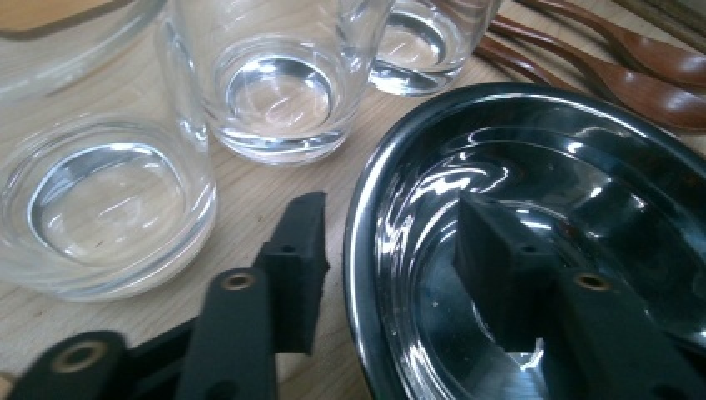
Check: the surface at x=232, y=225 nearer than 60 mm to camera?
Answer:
no
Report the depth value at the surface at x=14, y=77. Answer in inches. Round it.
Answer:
6 in
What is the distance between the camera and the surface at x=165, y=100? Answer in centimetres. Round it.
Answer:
14 cm
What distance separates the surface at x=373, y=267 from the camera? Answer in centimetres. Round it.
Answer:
9 cm
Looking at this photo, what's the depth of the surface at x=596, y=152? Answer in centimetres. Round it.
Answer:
14 cm
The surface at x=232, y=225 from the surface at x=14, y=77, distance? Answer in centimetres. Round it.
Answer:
11 cm
